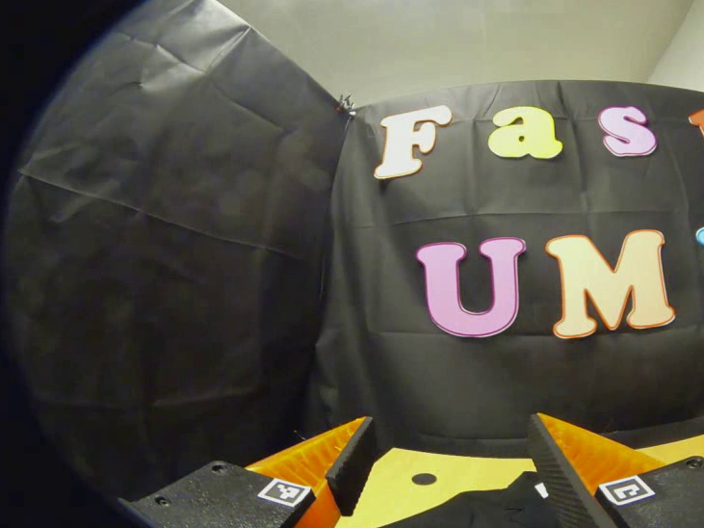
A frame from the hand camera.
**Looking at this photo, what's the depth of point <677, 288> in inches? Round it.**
Around 16 inches.

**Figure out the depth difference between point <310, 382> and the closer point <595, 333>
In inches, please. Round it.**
That's about 14 inches.

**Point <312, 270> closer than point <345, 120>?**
yes

